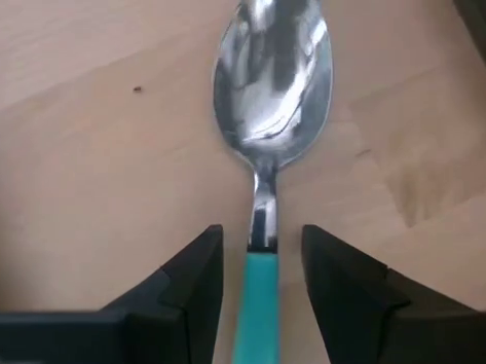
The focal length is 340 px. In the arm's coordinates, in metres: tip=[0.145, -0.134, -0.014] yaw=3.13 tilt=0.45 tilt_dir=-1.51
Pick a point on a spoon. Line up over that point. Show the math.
Spoon: at (270, 72)
Where the gripper would land: (271, 239)
Error right in the image ~ 0.000 m
Error up in the image ~ 0.054 m
Image right, in the arm's axes = (cos(yaw), sin(yaw)) = (cos(3.13), sin(3.13)) = (-1.000, 0.012)
Image up, in the arm's axes = (-sin(yaw), cos(yaw)) = (-0.012, -1.000)
Move = error right * image right + error up * image up = 0.000 * (-1.000, 0.012) + 0.054 * (-0.012, -1.000) = (-0.001, -0.054) m
Goal = tip + move = (0.145, -0.134) + (-0.001, -0.054) = (0.144, -0.188) m
Distance to move = sqrt((-0.001)**2 + (-0.054)**2) = 0.054 m
Lined up before moving (within 0.02 m)? 0.054 >= 0.02, so no
